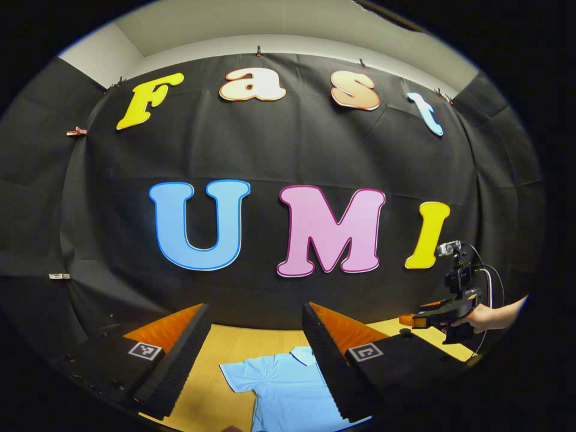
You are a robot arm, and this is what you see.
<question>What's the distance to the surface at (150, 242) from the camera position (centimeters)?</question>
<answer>I'd estimate 53.0 centimeters.</answer>
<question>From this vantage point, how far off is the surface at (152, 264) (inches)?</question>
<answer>About 21.4 inches.</answer>
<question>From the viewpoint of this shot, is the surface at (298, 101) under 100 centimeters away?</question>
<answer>Yes</answer>
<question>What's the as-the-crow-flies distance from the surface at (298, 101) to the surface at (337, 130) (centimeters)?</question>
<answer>Somewhere around 18.2 centimeters.</answer>
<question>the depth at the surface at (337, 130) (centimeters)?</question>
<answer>59.4 centimeters from the camera.</answer>
